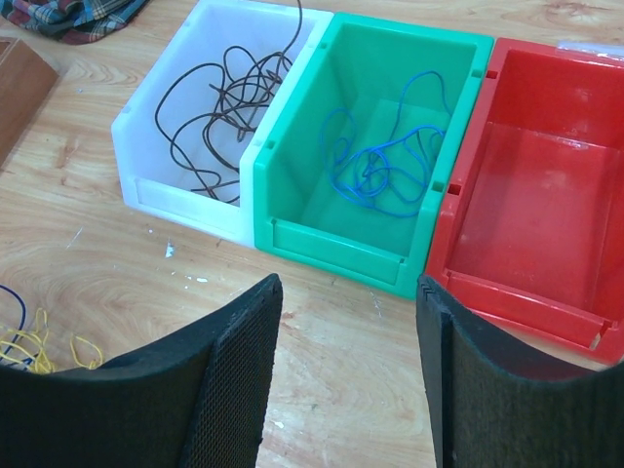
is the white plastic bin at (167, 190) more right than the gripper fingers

nope

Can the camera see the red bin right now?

yep

